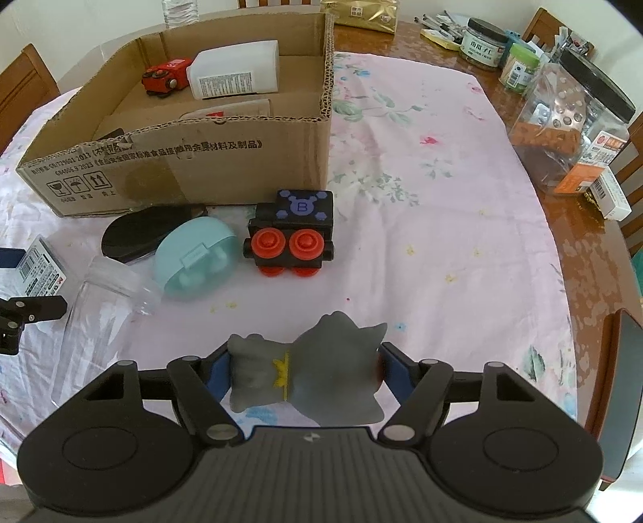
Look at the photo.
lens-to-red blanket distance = no red blanket in this image
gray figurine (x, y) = 310,374
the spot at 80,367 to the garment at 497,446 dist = not found
